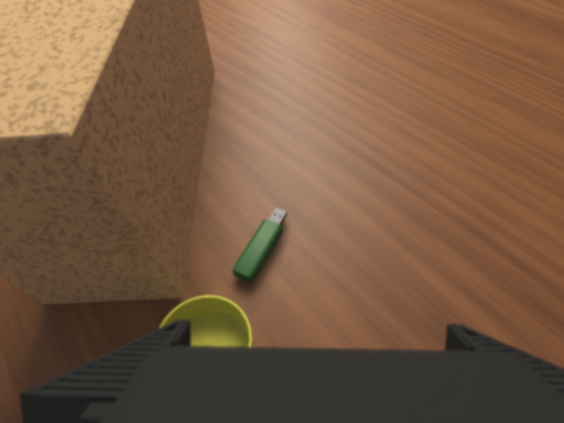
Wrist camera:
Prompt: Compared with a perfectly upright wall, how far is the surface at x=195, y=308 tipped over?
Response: 7°

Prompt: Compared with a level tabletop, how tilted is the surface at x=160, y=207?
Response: 90°

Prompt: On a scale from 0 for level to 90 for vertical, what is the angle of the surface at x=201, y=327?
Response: 0°

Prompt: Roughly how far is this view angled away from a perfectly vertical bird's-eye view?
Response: 36°

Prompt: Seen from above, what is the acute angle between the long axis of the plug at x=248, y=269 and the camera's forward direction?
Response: 31°

